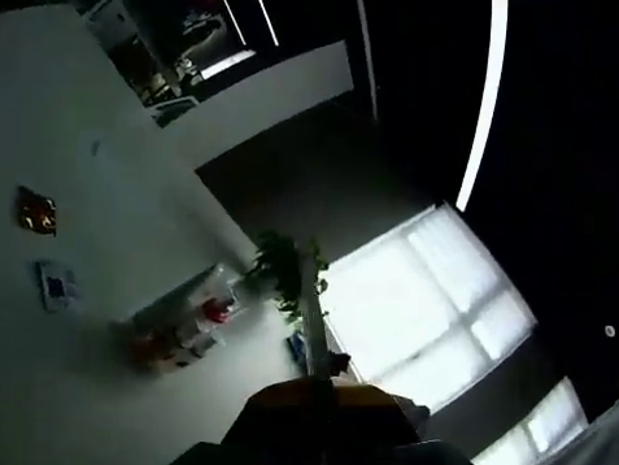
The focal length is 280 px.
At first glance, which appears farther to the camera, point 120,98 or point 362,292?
point 362,292

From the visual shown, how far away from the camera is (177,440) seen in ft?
0.828

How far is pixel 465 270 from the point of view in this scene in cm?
247.2

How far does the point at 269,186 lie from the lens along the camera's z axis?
3343 mm

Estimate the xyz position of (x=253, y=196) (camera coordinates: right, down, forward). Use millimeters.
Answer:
(-682, -442, 3302)

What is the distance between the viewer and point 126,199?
0.492m

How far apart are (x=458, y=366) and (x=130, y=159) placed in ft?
8.886

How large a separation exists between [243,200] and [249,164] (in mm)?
577

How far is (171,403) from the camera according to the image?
299mm

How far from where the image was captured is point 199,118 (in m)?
2.565

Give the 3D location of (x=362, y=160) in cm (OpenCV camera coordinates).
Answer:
(66.7, -91.4, 334.0)

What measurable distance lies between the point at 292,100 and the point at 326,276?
2.018 m

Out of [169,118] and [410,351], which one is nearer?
[410,351]

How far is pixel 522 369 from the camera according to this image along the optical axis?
5.767ft

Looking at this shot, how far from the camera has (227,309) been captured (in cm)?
35.5

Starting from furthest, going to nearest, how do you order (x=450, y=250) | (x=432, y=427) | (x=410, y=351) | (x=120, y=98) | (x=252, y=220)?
(x=252, y=220) → (x=450, y=250) → (x=410, y=351) → (x=432, y=427) → (x=120, y=98)

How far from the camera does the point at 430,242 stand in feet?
8.937

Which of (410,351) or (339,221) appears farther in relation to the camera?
(339,221)

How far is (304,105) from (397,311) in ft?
8.210

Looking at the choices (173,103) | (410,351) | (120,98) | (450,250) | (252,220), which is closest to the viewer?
(120,98)

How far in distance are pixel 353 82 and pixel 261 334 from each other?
128.83 inches

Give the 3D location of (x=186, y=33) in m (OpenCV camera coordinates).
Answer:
(-1.834, -3.058, 3.020)

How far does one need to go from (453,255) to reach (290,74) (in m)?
2.609
